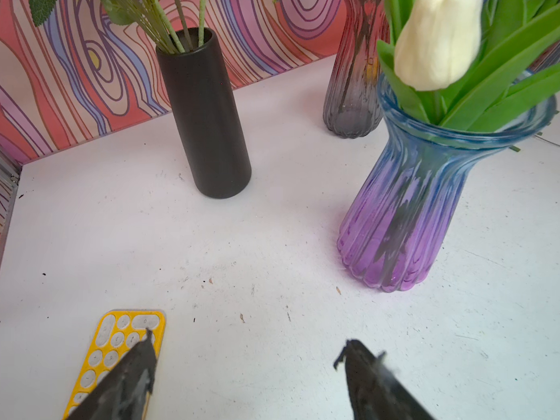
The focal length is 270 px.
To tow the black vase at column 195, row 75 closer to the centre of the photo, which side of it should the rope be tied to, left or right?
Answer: Right
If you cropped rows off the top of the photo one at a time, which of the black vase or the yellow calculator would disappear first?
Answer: The black vase
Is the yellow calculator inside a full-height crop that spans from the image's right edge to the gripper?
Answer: No
